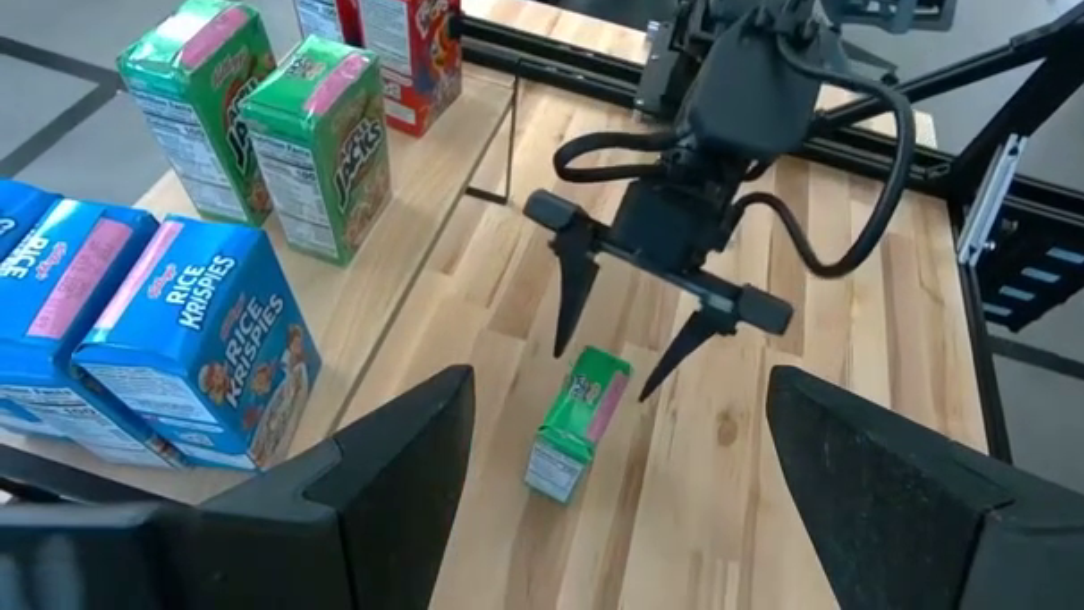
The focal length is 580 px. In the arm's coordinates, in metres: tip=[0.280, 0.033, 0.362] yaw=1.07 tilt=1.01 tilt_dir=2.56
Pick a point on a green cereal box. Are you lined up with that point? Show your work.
Green cereal box: pixel (312, 110)
Going straight down, the gripper lands: below the picture
Gap right in the picture ≈ -0.135 m
Gap up in the picture ≈ 0.202 m
Picture right, in the arm's axes = (cos(yaw), sin(yaw)) = (cos(1.07), sin(1.07)) = (0.480, 0.877)
Picture up, in the arm's axes = (-sin(yaw), cos(yaw)) = (-0.877, 0.480)
Move = gap right · picture right + gap up · picture up = -0.135 · (0.480, 0.877) + 0.202 · (-0.877, 0.480) = (-0.242, -0.021) m
Target = tip + move = (0.280, 0.033) + (-0.242, -0.021) = (0.038, 0.012) m
Distance to move = √((-0.242)² + (-0.021)²) = 0.243 m
Lined up (within 0.02 m)? 0.243 ≥ 0.02, so no
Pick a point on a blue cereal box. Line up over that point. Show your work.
Blue cereal box: pixel (197, 349)
Going straight down, the gripper lands: below the picture
Gap right in the picture ≈ -0.142 m
Gap up in the picture ≈ 0.064 m
Picture right, in the arm's axes = (cos(yaw), sin(yaw)) = (cos(1.07), sin(1.07)) = (0.480, 0.877)
Picture up, in the arm's axes = (-sin(yaw), cos(yaw)) = (-0.877, 0.480)
Move = gap right · picture right + gap up · picture up = -0.142 · (0.480, 0.877) + 0.064 · (-0.877, 0.480) = (-0.124, -0.094) m
Target = tip + move = (0.280, 0.033) + (-0.124, -0.094) = (0.156, -0.061) m
Distance to move = √((-0.124)² + (-0.094)²) = 0.156 m
Lined up before moving (within 0.02 m)? 0.156 ≥ 0.02, so no
